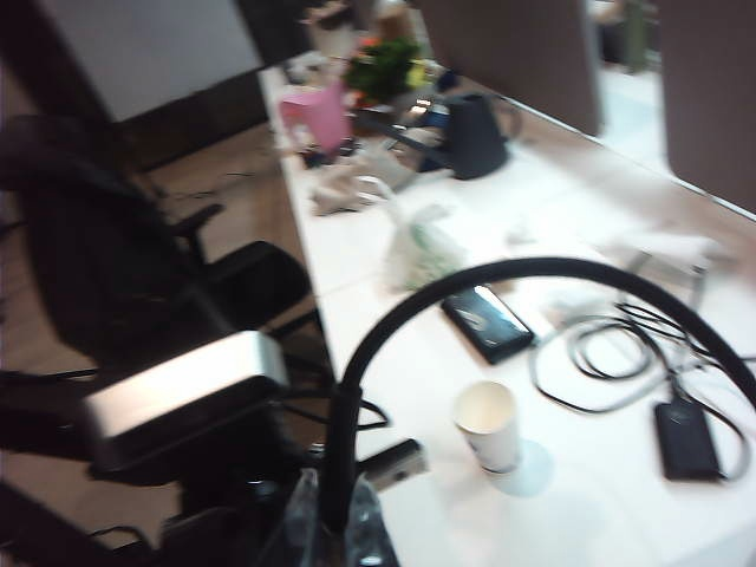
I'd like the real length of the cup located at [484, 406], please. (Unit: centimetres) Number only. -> 10.3
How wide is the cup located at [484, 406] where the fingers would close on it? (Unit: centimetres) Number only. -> 6.1
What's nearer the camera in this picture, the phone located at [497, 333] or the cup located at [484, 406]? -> cup
